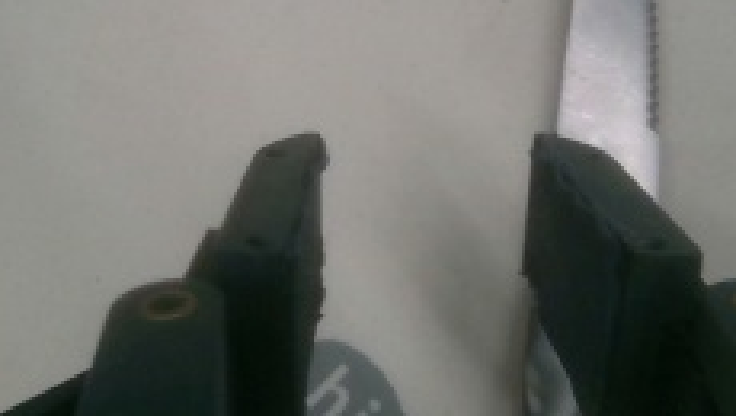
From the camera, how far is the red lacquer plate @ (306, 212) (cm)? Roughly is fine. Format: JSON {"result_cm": null}
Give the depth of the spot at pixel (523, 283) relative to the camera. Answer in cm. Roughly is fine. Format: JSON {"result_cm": 13}
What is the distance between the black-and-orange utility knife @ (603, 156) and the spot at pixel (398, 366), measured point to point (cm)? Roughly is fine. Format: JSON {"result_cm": null}
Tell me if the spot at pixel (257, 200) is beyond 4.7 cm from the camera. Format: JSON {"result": true}
